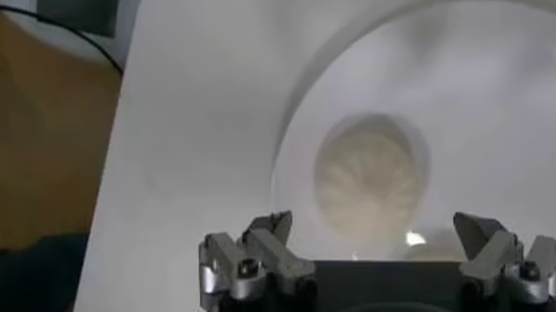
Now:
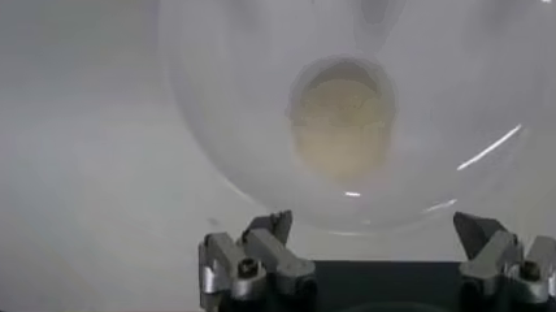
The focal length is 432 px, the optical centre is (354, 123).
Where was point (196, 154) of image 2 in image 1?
hidden
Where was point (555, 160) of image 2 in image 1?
out of view
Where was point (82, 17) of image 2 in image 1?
[202, 156]
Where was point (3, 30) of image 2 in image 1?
[132, 160]
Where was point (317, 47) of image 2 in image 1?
[422, 211]
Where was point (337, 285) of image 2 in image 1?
on the gripper
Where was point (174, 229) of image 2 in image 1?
out of view
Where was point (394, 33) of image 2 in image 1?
[503, 205]
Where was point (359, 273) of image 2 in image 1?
on the gripper
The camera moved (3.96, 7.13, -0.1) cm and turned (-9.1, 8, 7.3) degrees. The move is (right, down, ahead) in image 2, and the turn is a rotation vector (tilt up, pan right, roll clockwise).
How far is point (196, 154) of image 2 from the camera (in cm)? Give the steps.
Same point in image 1: hidden, so can't triangulate
Estimated depth ≈ 34.8 cm
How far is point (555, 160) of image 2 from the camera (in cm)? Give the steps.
Same point in image 1: out of view, so can't triangulate
Estimated depth ≈ 39.8 cm
